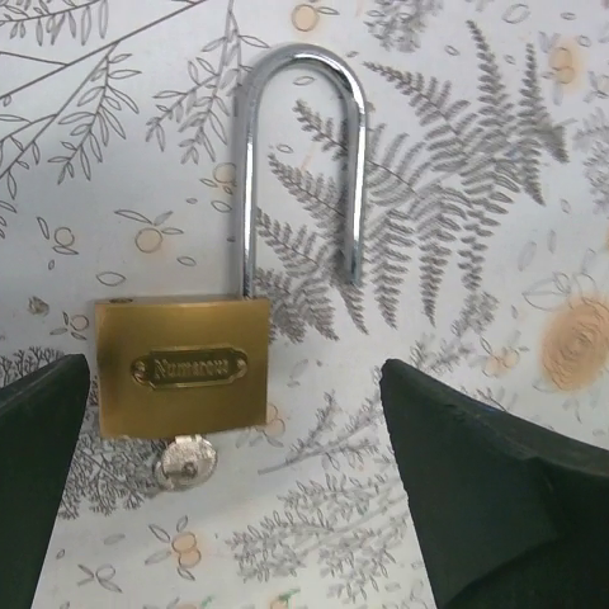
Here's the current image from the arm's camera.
<question>would 21 centimetres of forward travel leave the gripper short of the shackle at [314, 56]
(yes/no)</question>
<answer>No</answer>
<question>Should the end effector go left or right so it's aligned with the brass padlock at [180, 358]? Use a full sentence.</question>
<answer>Relative to my fingers, the brass padlock at [180, 358] is on my left.</answer>
<question>How much more must the gripper move forward for its fingers to be level with the brass padlock at [180, 358]? Use a full sentence.</question>
<answer>Projected onto the approach axis, the distance from the fingertips to the brass padlock at [180, 358] comes to 0.8 centimetres.</answer>
